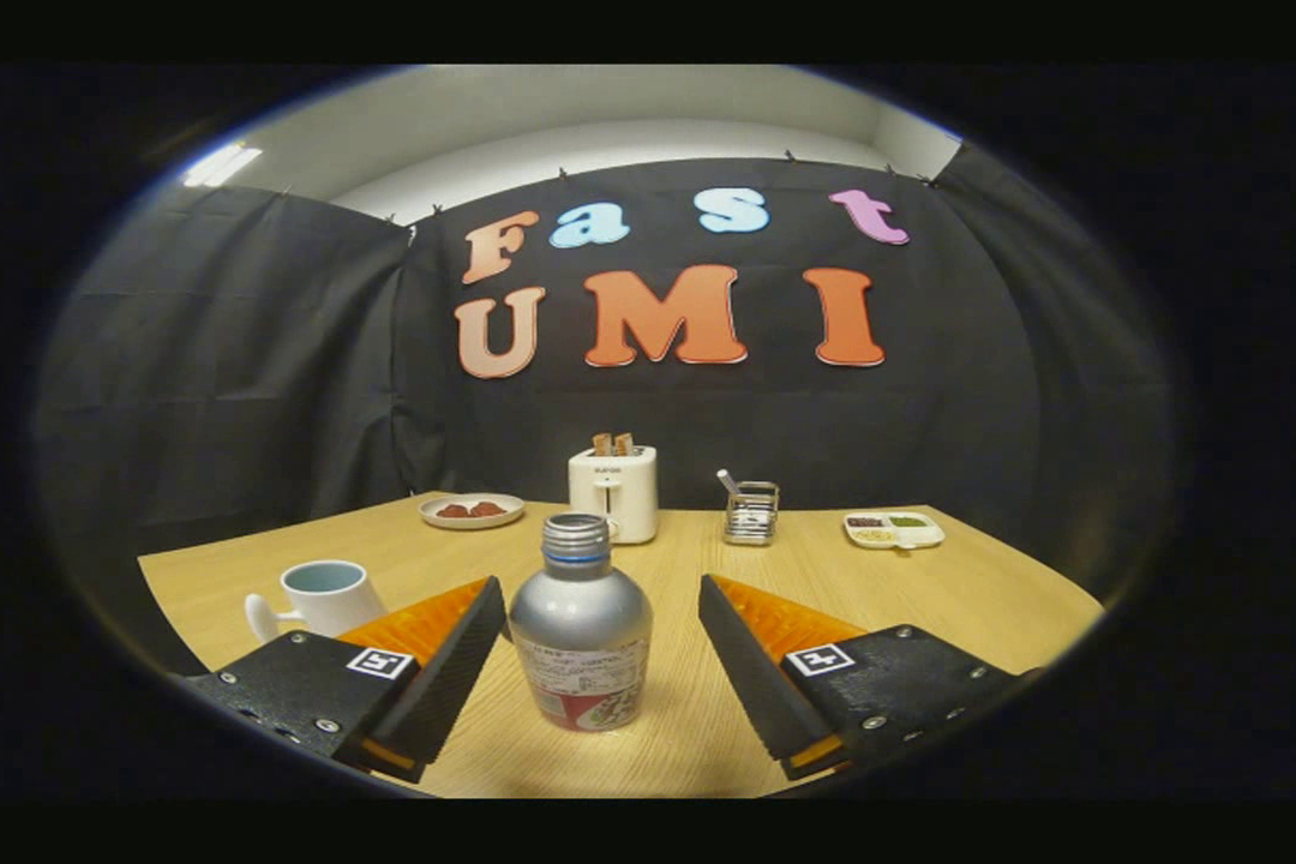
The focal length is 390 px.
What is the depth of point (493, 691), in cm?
21.7
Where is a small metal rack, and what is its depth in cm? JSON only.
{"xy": [750, 514], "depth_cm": 52.2}
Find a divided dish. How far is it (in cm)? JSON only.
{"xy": [893, 529], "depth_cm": 44.5}
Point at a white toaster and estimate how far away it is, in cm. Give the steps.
Location: (612, 492)
Edge pixels: (570, 494), (657, 494)
Size in the image = 657 − 570 = 87 px
Real size ≈ 12.5 cm
Depth = focal length × real size ÷ size in the image = 390 × 12.5 ÷ 87 = 56.0 cm
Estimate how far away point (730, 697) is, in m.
0.198
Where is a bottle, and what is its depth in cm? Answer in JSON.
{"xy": [581, 624], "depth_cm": 14.6}
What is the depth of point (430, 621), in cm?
10.7
